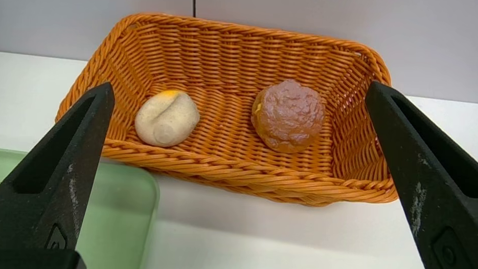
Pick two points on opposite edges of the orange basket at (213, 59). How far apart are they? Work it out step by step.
Real span ≈ 17.9 cm
Edges: (222, 188), (245, 25)
Span in the image = sqrt((245 - 222)^2 + (188 - 25)^2) = 165 px
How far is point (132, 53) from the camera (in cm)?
38.6
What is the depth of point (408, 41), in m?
0.383
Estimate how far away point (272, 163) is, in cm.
34.9
